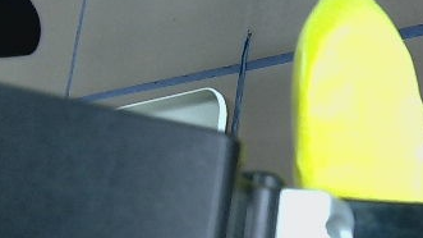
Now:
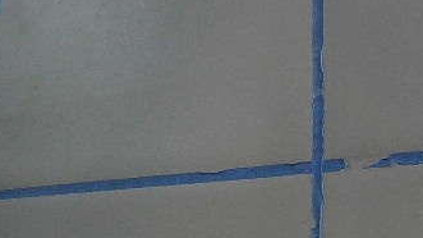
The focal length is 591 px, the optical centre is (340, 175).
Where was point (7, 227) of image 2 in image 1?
[279, 91]
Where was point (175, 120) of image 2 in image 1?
out of view
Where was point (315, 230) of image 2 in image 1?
out of view
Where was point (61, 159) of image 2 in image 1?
hidden
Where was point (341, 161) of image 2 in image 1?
out of view
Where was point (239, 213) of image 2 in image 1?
out of view
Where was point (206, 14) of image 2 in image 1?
out of view
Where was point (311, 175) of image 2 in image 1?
out of view
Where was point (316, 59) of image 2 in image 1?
out of view
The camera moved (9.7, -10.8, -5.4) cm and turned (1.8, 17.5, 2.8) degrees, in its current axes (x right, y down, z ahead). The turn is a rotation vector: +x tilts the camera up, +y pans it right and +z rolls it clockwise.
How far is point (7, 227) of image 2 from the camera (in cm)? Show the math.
In image 1: (279, 91)
Lens distortion: small
With the camera's turn undone = (279, 91) rotated by (-1.8, -17.5, -2.8) degrees = (81, 112)
Disparity in y = 112 - 227 = -115 px
Pixels from centre = 112 - 175 = -63 px
Depth = (focal length * move down - pixels from centre * move ahead) / disparity = (591 * (-10.8) - (-63) * (-5.4)) / (-115) = (-6382.8 - 340.2) / (-115) = -6723 / (-115) = 58.5 cm
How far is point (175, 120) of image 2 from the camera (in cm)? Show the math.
In image 1: out of view, so can't triangulate
Estimated depth ≈ 52.7 cm
